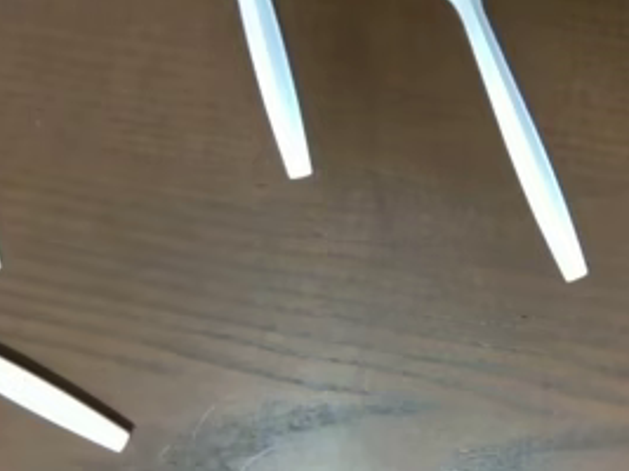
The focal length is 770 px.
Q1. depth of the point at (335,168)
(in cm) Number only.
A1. 26.6

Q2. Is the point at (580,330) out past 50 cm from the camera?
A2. No.

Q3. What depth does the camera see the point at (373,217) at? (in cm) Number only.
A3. 26.5

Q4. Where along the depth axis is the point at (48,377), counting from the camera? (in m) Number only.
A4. 0.282

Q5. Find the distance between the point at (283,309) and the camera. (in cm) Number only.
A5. 27.1

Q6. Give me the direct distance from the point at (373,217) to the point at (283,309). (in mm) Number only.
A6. 45

